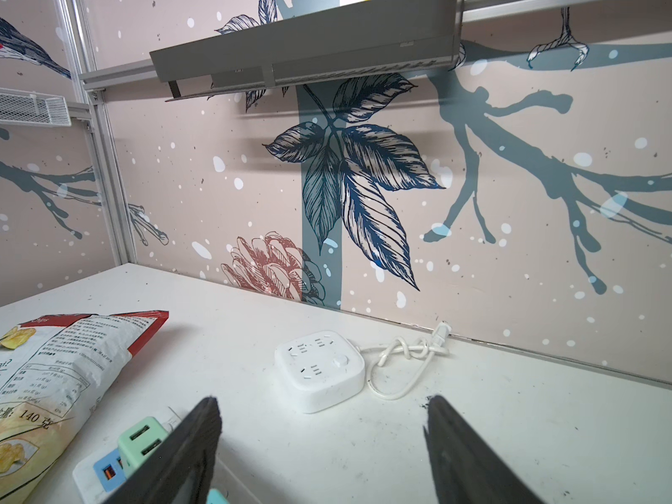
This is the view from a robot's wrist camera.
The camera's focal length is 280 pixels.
Between the spot at column 398, row 451 and the spot at column 168, row 30, the lens is nearest to the spot at column 398, row 451.
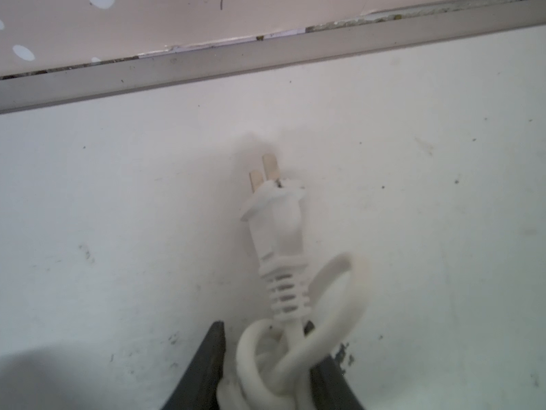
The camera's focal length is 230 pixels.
Between the table at column 78, row 212 and the alu rail at column 255, row 60, the lens is nearest to the table.
